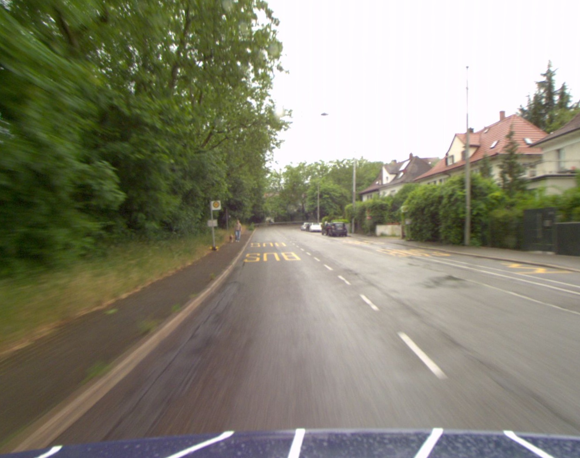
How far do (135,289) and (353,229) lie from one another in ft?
138

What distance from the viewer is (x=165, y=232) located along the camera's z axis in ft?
64.7

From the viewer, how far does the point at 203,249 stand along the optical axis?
707 inches

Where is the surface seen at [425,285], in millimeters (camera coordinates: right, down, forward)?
(3445, 1442, 10233)

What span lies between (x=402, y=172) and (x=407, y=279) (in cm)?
5641

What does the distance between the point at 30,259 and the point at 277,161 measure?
116 feet

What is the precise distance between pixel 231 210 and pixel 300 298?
3082cm

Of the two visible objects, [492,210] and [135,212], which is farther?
[492,210]

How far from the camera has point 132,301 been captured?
8.37 m

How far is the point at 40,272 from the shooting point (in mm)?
8193

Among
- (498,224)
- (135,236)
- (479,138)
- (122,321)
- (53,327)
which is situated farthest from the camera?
(479,138)

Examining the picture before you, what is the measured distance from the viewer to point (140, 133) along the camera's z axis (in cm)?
1234

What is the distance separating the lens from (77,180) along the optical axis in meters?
7.87

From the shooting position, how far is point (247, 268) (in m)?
14.9

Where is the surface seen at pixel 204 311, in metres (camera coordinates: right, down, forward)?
(-1.63, 1.59, 7.85)

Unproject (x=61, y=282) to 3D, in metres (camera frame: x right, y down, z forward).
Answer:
(-4.52, 1.06, 8.21)

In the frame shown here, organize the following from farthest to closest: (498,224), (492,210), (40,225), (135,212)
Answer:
(492,210)
(498,224)
(135,212)
(40,225)

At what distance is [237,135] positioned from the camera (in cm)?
3191

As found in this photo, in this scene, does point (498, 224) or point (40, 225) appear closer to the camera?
point (40, 225)

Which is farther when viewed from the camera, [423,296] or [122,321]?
[423,296]

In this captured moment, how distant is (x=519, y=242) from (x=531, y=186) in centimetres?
1260

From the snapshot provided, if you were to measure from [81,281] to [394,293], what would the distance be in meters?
6.51

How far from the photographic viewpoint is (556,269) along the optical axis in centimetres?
1230
